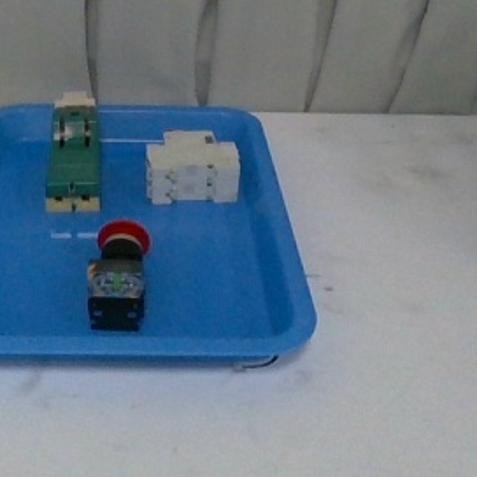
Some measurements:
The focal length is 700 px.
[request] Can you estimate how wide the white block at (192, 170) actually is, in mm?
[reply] 77 mm.
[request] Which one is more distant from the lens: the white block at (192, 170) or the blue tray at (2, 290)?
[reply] The white block.
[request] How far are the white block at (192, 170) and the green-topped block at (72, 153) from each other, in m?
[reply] 0.104 m.
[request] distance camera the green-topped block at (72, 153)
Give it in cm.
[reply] 60.1 cm.
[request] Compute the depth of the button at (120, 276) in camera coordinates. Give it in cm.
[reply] 46.5 cm.
